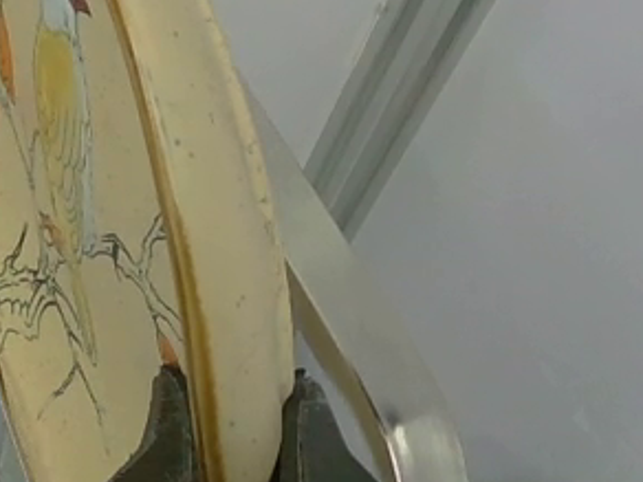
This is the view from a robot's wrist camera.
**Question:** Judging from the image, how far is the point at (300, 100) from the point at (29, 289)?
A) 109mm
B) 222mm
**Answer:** B)

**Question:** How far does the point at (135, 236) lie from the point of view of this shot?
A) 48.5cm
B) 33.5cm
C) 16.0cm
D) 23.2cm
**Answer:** C)

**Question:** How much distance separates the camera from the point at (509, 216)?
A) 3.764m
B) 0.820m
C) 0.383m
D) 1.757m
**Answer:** C)

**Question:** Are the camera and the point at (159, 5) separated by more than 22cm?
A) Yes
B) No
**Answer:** B)

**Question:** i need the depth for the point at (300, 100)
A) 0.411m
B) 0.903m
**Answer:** A)

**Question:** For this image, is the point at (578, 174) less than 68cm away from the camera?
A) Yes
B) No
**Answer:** A)

